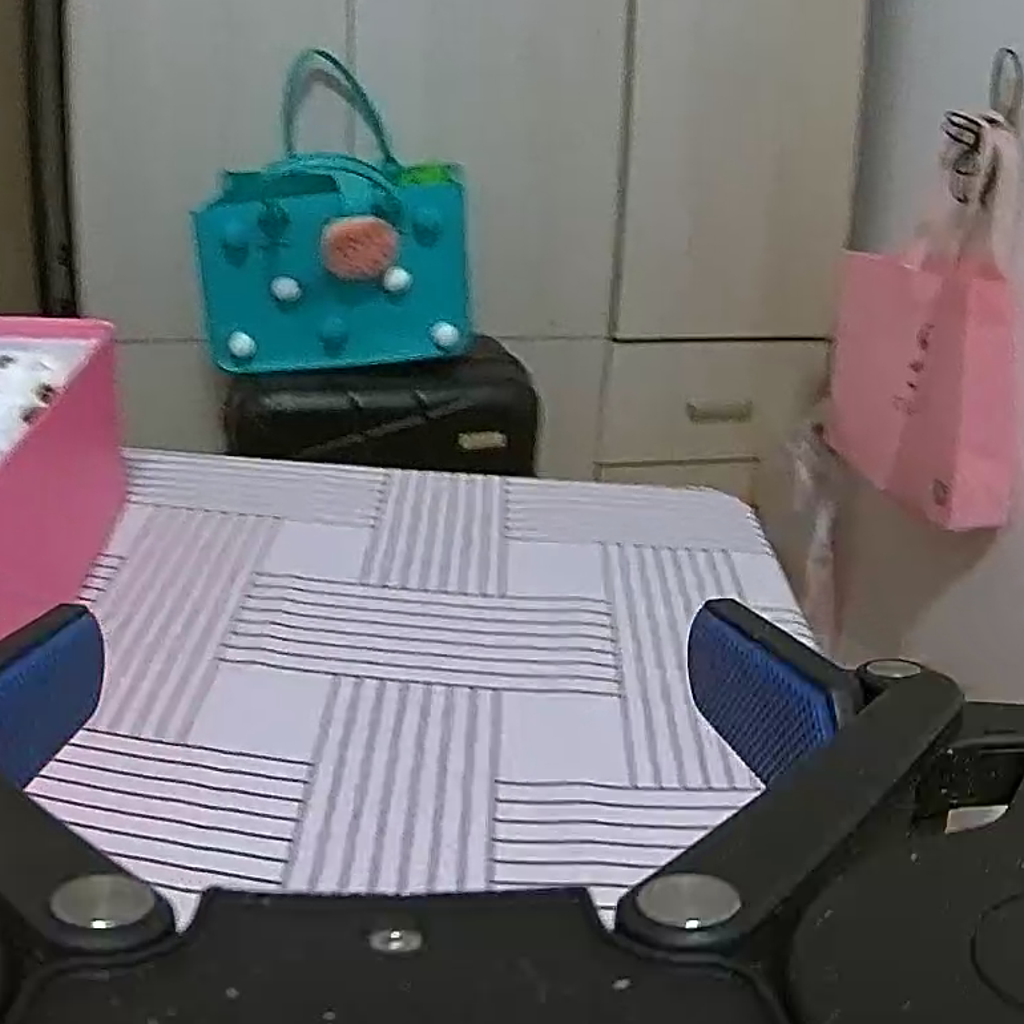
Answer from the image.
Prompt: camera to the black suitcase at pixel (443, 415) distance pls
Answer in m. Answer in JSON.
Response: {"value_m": 1.096}

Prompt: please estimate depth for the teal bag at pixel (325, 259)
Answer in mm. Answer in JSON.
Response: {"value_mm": 1047}

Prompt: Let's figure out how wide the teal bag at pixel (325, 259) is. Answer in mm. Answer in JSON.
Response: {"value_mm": 294}

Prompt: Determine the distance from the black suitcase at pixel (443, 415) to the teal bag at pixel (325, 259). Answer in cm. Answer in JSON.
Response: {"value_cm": 21.5}

